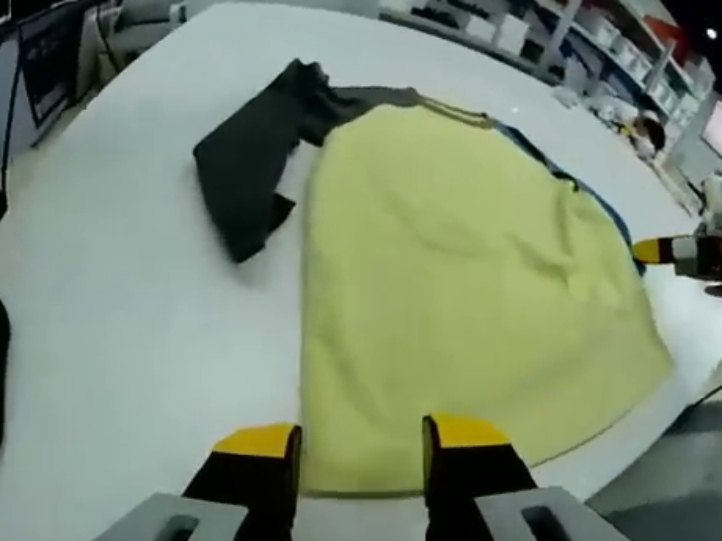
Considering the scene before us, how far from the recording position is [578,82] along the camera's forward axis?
5.902 ft

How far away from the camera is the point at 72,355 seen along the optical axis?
0.383ft

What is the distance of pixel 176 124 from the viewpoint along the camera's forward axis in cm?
24.7

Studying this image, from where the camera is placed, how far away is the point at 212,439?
12.1 centimetres

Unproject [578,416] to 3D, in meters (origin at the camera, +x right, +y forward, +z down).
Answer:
(0.148, 0.174, 0.097)

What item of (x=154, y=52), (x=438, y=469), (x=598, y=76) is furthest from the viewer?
(x=598, y=76)

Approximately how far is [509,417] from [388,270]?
4.51 inches

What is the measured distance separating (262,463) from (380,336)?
0.105 metres

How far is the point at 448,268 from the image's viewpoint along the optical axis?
21.7 cm

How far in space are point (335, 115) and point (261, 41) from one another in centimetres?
31.5

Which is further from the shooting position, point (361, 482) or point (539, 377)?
point (539, 377)

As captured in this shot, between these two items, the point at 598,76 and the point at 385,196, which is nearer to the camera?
the point at 385,196

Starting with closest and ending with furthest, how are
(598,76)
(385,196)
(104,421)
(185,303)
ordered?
(104,421) → (185,303) → (385,196) → (598,76)

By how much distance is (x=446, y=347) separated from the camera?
7.07 inches

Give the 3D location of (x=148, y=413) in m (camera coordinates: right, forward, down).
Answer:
(-0.095, 0.117, 0.064)

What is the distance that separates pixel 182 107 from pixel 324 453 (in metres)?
0.321

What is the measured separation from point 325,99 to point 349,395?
0.274 metres

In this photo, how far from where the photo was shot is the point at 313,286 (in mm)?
183

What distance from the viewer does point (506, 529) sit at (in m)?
0.048

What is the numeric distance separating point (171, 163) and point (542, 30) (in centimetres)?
345.7

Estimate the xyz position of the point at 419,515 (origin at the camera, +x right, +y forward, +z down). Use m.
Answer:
(0.029, 0.122, 0.113)

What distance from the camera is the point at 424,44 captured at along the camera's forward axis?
0.743m

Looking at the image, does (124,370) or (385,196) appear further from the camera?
(385,196)
